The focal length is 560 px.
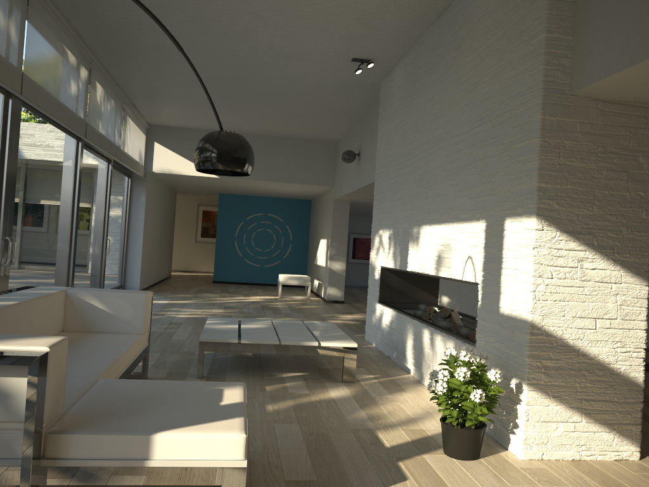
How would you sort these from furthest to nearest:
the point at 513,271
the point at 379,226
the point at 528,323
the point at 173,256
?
the point at 173,256 → the point at 379,226 → the point at 513,271 → the point at 528,323

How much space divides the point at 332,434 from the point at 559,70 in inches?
92.4

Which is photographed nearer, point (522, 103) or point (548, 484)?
point (548, 484)

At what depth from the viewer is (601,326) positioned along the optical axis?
303cm

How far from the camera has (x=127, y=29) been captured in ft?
18.0

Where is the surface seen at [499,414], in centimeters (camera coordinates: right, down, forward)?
(100, 102, 323)

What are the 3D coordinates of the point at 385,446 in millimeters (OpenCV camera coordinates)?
(326, 1133, 3027)

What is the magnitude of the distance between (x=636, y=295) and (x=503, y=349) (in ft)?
2.52

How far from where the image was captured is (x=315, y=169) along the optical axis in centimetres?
1060

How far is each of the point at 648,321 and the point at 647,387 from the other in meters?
2.53

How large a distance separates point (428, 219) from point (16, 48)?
3501 mm

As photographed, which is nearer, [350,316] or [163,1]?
[163,1]

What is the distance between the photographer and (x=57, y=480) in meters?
1.89

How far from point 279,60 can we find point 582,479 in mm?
4919

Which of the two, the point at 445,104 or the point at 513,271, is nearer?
the point at 513,271

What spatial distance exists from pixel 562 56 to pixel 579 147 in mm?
498

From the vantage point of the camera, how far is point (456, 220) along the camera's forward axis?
4.07 m

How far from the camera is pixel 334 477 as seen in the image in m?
2.58

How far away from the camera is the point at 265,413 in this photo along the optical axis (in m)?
3.49

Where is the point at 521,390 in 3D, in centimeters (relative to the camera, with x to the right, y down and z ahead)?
(105, 82, 299)

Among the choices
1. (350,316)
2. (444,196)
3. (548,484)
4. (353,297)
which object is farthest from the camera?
(353,297)

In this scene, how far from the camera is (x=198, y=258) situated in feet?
57.0

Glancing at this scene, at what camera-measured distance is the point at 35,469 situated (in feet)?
6.05
